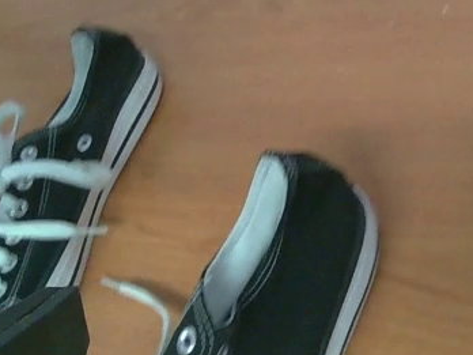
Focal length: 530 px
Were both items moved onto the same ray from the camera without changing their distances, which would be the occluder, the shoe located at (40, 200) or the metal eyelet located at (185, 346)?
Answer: the metal eyelet
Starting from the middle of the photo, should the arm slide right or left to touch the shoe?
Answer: left
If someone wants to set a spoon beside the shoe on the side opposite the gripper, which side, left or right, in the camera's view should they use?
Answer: left
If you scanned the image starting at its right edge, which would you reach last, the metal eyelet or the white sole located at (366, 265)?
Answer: the metal eyelet
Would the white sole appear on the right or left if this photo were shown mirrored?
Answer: left
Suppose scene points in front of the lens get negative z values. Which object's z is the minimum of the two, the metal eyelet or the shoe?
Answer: the shoe
